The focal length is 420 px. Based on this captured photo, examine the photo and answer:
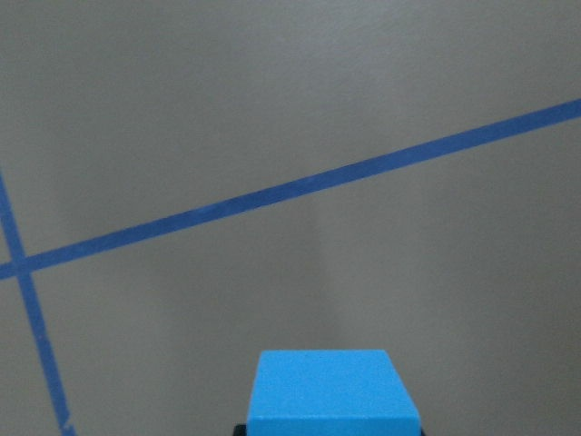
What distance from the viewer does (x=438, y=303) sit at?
0.243 meters

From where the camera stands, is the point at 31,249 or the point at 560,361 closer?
the point at 560,361

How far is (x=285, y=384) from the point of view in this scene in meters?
0.135

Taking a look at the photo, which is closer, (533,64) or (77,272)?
(533,64)

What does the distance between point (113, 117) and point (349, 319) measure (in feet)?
0.625

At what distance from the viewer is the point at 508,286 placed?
23.9 centimetres

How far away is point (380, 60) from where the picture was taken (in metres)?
0.246

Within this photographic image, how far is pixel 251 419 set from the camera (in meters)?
0.118

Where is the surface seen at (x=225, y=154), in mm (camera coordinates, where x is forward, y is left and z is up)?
(254, 39, 37)

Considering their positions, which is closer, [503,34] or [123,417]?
[503,34]

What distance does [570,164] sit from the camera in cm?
23.5

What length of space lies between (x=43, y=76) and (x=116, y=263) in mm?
128

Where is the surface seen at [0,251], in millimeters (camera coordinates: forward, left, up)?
(268, 187, -22)

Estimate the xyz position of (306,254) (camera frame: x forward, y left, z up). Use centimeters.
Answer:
(25.0, -0.9, -2.3)

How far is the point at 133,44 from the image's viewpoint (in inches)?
10.24

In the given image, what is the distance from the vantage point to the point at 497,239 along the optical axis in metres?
0.239

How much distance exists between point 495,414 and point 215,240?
0.192m

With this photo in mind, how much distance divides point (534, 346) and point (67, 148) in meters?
0.304

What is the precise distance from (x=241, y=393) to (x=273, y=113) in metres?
0.170

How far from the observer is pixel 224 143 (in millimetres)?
254

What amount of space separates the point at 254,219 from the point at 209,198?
31 mm
